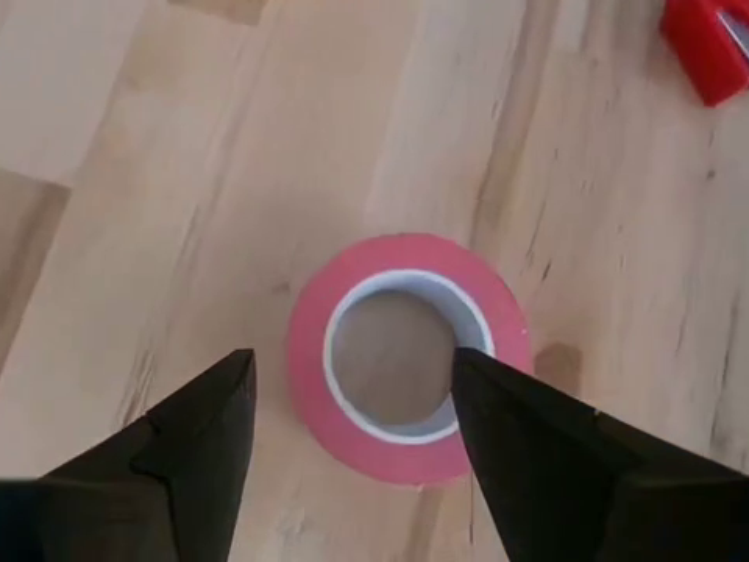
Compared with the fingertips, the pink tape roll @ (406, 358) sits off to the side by 1.8 cm to the right.
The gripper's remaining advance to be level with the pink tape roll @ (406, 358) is 3.7 cm.
